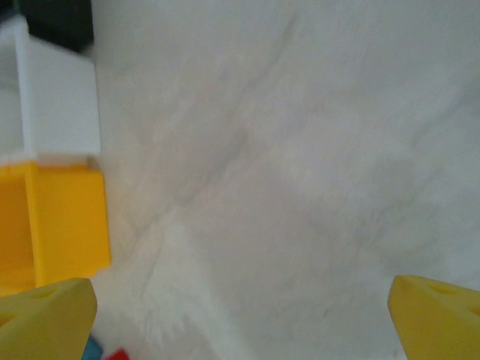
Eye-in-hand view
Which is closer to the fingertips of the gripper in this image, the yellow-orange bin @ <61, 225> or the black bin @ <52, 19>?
The yellow-orange bin
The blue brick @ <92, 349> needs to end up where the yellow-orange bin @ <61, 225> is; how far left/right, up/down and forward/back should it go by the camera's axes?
1 cm to the left / 14 cm up / 4 cm back
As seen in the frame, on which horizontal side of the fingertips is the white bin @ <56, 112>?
Left
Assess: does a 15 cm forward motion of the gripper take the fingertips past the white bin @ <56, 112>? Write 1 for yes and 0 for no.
0
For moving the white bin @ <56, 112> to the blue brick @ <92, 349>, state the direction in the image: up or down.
Down
